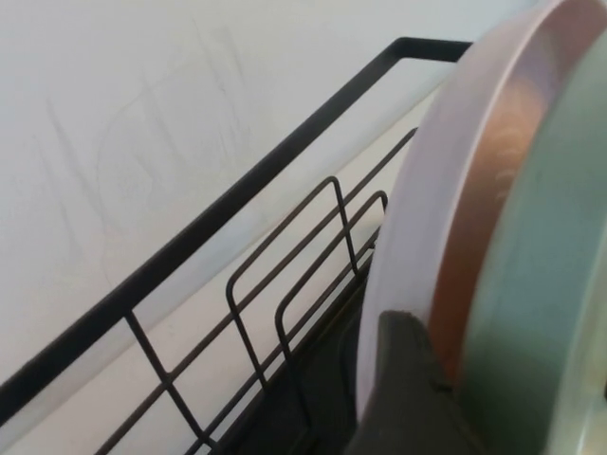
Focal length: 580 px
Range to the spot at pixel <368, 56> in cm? 48 cm
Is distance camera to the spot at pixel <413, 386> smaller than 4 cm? nope
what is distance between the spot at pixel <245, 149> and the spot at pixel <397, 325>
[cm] 32 cm
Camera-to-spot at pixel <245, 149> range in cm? 41 cm
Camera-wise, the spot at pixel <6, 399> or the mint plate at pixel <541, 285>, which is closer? the mint plate at pixel <541, 285>
